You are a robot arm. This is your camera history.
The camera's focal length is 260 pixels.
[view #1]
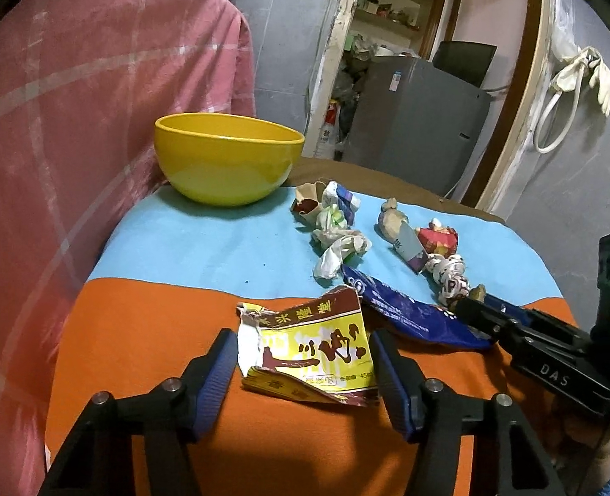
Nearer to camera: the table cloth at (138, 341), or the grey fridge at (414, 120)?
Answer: the table cloth
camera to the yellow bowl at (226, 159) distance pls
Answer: 16.8 centimeters
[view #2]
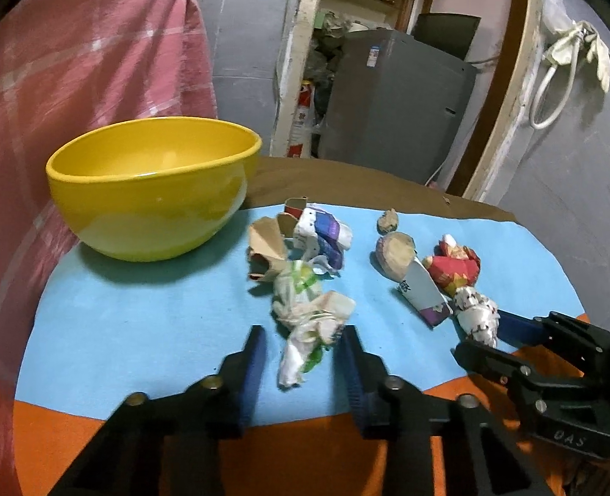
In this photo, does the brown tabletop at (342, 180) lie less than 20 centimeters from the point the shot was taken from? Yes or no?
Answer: no
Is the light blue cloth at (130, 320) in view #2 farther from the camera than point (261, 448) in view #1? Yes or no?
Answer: yes
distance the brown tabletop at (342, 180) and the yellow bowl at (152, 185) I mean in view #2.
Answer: 18.7 centimeters
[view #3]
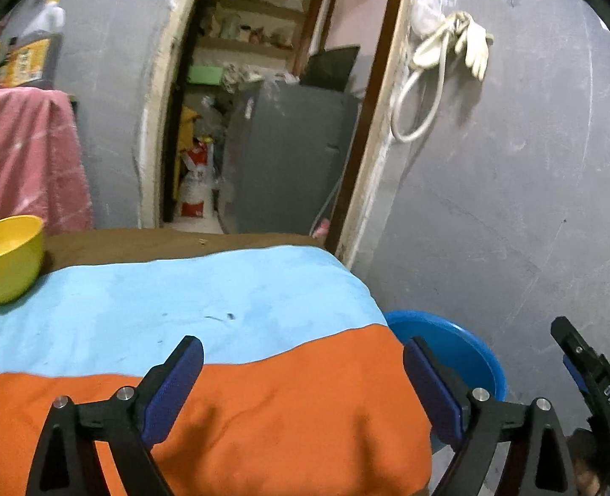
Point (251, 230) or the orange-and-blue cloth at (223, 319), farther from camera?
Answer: point (251, 230)
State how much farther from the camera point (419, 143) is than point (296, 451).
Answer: 67.6 centimeters
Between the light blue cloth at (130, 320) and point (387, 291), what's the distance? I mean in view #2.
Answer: 15.0 centimeters
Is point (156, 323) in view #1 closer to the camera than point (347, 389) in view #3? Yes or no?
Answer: yes
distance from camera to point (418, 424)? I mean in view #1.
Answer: 5.8 centimeters
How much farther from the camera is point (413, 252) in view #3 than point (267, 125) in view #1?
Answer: 58.3 centimeters
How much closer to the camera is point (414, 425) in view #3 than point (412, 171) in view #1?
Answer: 96.4 centimeters
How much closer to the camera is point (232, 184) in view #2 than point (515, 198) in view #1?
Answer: 63.6 centimeters
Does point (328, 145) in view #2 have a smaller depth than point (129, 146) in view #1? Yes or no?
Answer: no
